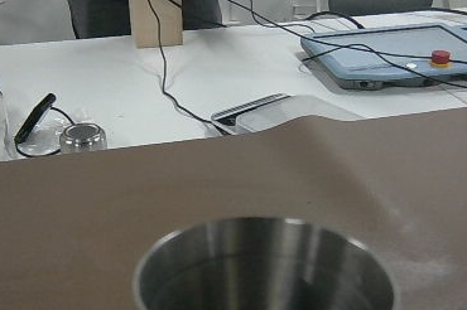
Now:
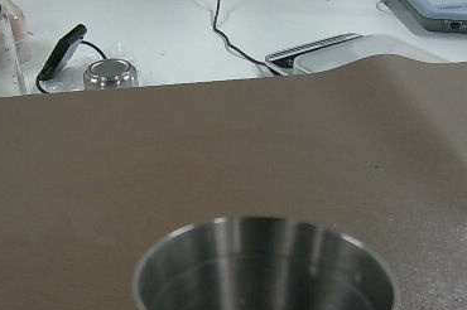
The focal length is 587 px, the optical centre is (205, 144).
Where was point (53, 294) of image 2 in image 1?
[84, 307]
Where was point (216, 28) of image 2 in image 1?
[165, 91]
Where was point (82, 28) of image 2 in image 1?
[52, 96]
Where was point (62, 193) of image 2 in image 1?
[74, 235]
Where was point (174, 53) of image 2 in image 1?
[131, 115]
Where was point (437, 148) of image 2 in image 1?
[352, 186]
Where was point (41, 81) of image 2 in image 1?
[18, 144]
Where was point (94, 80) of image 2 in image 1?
[68, 141]
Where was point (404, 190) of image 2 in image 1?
[330, 218]
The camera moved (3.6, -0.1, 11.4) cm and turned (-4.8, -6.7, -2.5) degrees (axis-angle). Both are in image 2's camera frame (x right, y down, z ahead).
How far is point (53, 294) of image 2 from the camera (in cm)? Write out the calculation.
Match in image 1: (84, 307)
Lens distortion: small
Corrected for the turn = (84, 307) rotated by (4.8, 6.7, 2.5) degrees = (150, 249)
Parallax in x = 150 - 53 = 97 px
Pixels from centre = 150 - 205 = -55 px
Depth = (focal length * move right - pixels from centre * move ahead) / parallax = (587 * 3.6 - (-55) * 11.4) / 97 = (2113.2 - (-627)) / 97 = 2740.2 / 97 = 28.2 cm
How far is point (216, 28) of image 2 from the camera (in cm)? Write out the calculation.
Match in image 1: (165, 91)
Lens distortion: small
Corrected for the turn = (165, 91) rotated by (4.8, 6.7, 2.5) degrees = (237, 41)
Parallax in x = 237 - 216 = 21 px
Pixels from centre = 237 - 205 = 32 px
Depth = (focal length * move right - pixels from centre * move ahead) / parallax = (587 * 3.6 - 32 * 11.4) / 21 = (2113.2 - 364.8) / 21 = 1748.4 / 21 = 83.3 cm
